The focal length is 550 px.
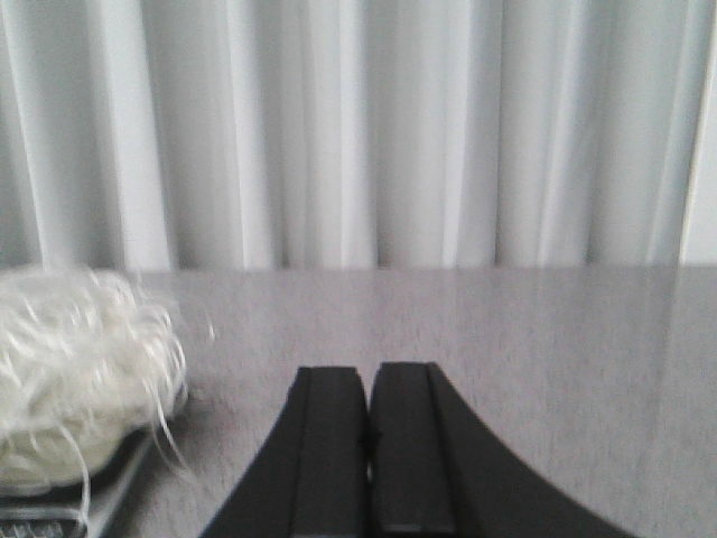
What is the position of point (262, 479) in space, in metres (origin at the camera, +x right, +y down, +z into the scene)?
(-0.012, 0.030, 0.074)

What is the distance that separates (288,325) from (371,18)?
0.392m

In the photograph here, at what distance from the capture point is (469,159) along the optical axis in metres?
0.710

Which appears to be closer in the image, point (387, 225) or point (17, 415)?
point (17, 415)

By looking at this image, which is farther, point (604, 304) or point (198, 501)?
point (604, 304)

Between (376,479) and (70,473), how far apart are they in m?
0.268

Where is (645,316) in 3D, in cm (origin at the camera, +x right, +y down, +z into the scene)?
(29.6, 6.2, 56.6)

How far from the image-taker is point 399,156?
0.735 metres

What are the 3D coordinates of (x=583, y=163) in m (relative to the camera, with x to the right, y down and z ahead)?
(0.292, -0.119, 0.711)

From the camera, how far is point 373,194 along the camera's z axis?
0.729 metres

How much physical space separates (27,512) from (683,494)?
1.158 ft

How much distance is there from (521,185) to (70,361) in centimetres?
58.6

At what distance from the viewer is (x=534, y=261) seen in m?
0.751

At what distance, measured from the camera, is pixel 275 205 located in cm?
74.1

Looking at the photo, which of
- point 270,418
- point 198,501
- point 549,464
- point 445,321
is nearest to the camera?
point 198,501

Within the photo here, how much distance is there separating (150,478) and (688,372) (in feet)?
1.355

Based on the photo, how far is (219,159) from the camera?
732 mm

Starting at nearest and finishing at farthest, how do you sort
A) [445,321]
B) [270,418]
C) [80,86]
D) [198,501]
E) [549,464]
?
1. [198,501]
2. [549,464]
3. [270,418]
4. [445,321]
5. [80,86]

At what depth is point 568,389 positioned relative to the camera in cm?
42.8

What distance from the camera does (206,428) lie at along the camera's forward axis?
1.257 ft

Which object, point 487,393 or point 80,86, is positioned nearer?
point 487,393

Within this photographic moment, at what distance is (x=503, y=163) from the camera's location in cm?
72.9

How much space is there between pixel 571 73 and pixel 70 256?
691mm
